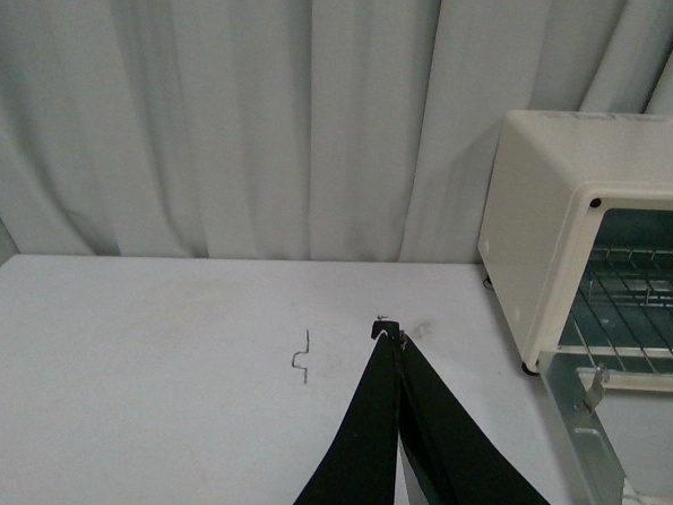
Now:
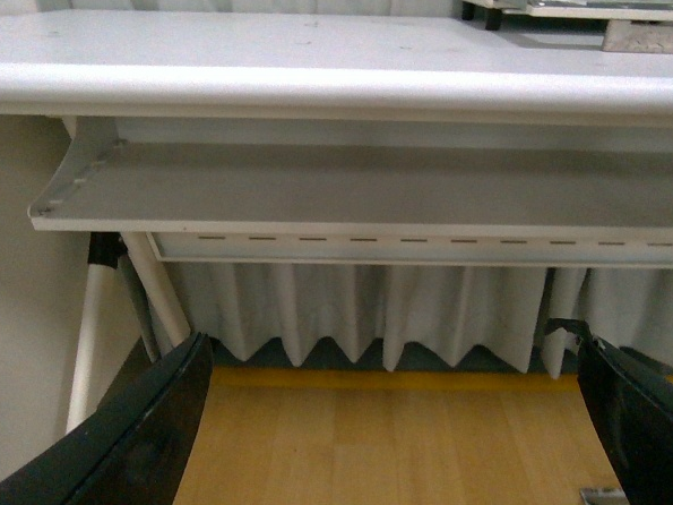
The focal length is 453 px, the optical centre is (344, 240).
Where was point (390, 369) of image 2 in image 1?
hidden
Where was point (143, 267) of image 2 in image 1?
hidden
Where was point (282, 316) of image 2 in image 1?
hidden
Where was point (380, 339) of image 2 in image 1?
hidden
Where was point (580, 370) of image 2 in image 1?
on the gripper
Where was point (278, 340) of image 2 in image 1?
hidden
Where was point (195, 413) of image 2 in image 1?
on the gripper
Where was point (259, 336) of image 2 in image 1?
hidden
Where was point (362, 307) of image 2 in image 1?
hidden
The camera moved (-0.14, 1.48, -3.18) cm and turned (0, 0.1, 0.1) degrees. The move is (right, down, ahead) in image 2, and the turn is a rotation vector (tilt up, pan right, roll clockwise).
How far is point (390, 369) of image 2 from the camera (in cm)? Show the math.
Match in image 1: hidden, so can't triangulate
Depth ~ 92.5 cm
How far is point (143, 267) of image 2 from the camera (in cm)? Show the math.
Match in image 1: hidden, so can't triangulate
Depth ~ 75.6 cm
